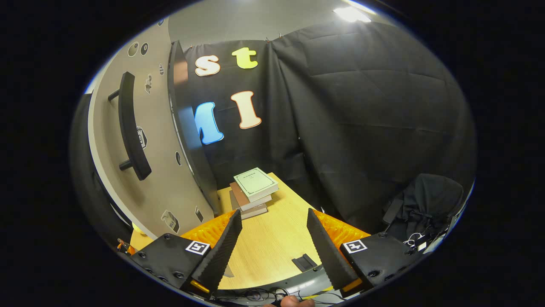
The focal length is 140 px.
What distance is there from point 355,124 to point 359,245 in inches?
28.99

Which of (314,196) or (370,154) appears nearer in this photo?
(370,154)

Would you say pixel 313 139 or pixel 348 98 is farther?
pixel 313 139

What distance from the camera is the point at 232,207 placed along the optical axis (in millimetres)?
585

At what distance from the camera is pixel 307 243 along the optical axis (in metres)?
0.394

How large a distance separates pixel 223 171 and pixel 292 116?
0.635 metres

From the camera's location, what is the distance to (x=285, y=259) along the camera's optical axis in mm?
341

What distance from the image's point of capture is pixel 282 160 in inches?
39.15

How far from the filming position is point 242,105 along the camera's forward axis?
2.695 feet

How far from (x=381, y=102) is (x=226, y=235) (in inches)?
30.80

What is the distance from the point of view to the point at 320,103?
0.735m

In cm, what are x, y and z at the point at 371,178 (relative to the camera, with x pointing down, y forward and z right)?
(14.0, 64.3, 57.5)

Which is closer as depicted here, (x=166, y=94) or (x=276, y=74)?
(x=166, y=94)

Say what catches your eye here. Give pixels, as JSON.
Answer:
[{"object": "door", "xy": [140, 170]}, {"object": "small dark clip", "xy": [304, 263]}]

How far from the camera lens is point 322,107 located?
2.428 feet

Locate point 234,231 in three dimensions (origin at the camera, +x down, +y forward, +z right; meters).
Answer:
(0.085, 0.115, -0.039)

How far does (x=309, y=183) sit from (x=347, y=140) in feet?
1.657

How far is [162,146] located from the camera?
8.70 inches
